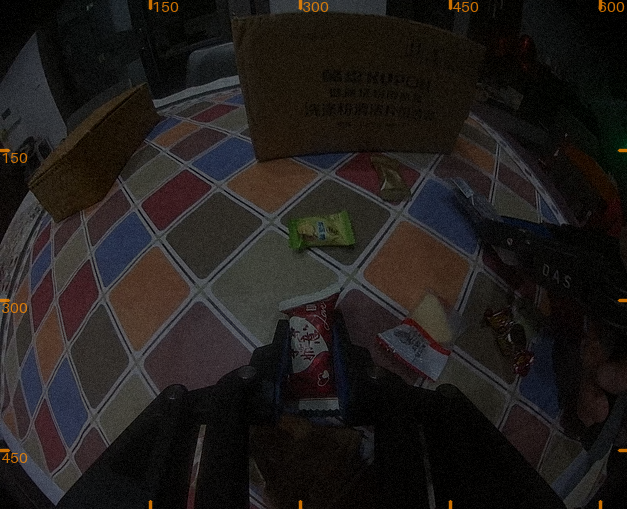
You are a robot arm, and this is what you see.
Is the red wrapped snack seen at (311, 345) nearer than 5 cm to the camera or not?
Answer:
No
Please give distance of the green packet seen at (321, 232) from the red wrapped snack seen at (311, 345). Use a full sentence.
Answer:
Measured in 3D, the distance from the green packet seen at (321, 232) to the red wrapped snack seen at (311, 345) is 8.3 cm.
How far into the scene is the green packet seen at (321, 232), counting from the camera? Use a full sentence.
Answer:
Looking through the camera, the green packet seen at (321, 232) is about 16.2 cm away.
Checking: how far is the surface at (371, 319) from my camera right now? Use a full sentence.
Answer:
The surface at (371, 319) sits 14.4 cm from the camera.
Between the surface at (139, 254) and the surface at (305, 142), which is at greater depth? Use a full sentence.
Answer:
As for the surface at (139, 254) and the surface at (305, 142), the farther away is the surface at (305, 142).
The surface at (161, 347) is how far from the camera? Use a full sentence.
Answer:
The camera sees the surface at (161, 347) at a depth of 13.6 cm.
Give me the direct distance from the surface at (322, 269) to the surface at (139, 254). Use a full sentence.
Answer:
Measured point to point, the surface at (322, 269) and the surface at (139, 254) are 16.1 cm apart.
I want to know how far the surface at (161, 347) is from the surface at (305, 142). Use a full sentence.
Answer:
The real-world distance between the surface at (161, 347) and the surface at (305, 142) is approximately 21.5 cm.
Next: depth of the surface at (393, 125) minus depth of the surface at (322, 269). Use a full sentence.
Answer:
Taking the surface at (322, 269) as the reference, the surface at (393, 125) is farther away by 3.8 cm.
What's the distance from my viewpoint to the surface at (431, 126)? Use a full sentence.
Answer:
The z-distance from the camera to the surface at (431, 126) is 20.0 cm.
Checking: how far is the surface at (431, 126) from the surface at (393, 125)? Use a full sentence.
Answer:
The surface at (431, 126) and the surface at (393, 125) are 4.6 cm apart.
